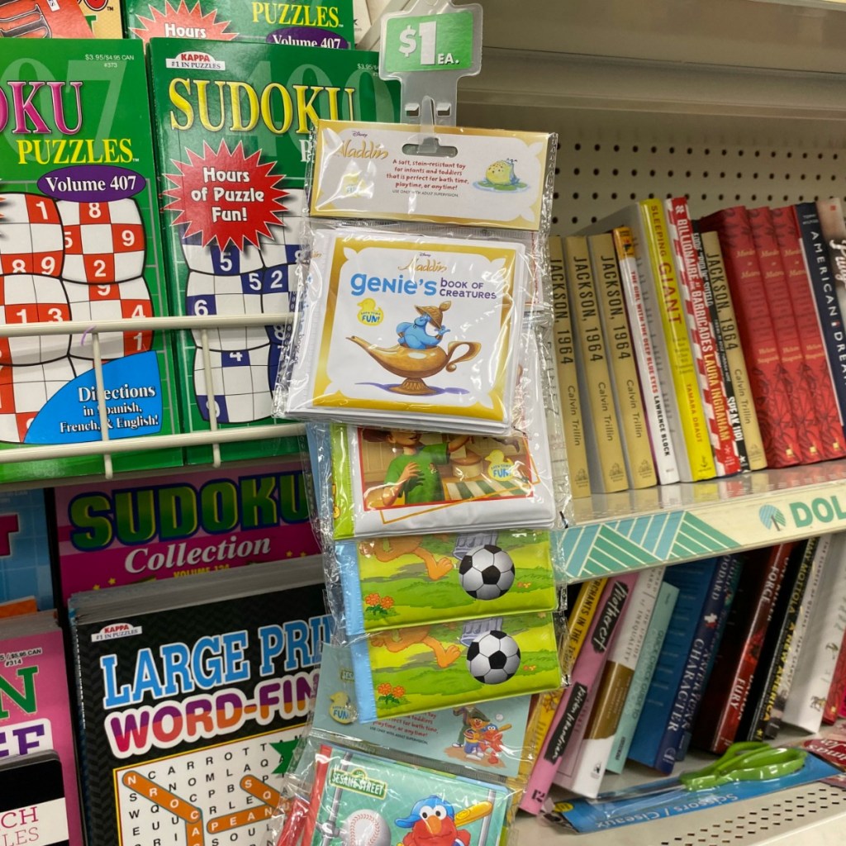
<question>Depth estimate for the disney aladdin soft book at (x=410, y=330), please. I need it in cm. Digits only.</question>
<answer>74.2</answer>
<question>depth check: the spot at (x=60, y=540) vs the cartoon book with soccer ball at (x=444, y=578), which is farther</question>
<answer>spot at (x=60, y=540)</answer>
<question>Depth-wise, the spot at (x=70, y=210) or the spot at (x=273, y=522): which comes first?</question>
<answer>spot at (x=70, y=210)</answer>
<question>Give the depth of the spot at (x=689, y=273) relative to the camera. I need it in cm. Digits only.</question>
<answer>95.3</answer>
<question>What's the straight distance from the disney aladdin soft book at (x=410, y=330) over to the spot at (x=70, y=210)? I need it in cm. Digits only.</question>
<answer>23.0</answer>
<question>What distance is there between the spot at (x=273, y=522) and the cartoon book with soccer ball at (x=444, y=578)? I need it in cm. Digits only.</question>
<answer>24.4</answer>
